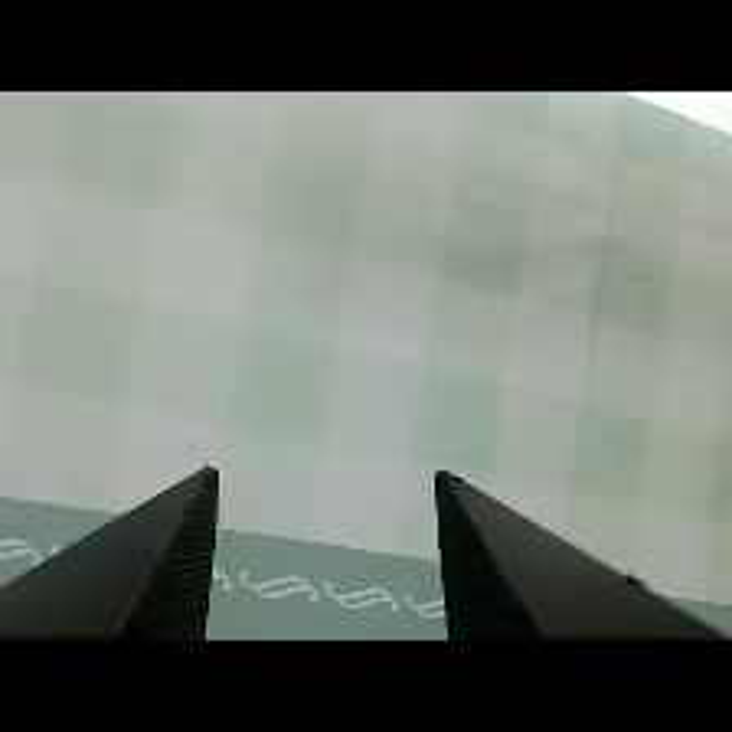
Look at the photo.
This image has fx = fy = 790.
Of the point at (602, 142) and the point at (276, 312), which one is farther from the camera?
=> point at (602, 142)
